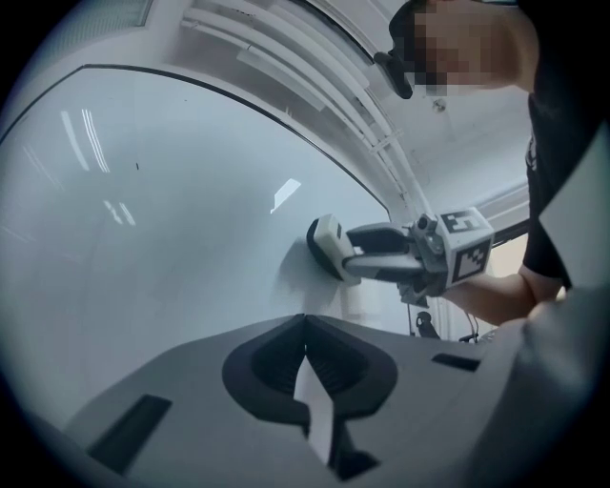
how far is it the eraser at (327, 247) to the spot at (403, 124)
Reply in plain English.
Estimated: 2.58 metres.

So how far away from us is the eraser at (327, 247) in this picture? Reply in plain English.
Roughly 0.18 metres from the viewpoint.

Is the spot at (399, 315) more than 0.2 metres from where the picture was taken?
yes

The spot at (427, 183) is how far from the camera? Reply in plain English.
1.75 metres from the camera.

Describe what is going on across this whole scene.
A fisheye view shows an indoor room where a person dressed in dark clothing stands beside a large, pale, glossy surface. A gripper with black-and-white square markers is holding an object against that surface, and another gripper's dark jaws are visible at the bottom.

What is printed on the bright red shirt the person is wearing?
The person's shirt is black, not bright red.

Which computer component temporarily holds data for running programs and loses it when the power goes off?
RAM

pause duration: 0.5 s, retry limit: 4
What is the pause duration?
0.5 s

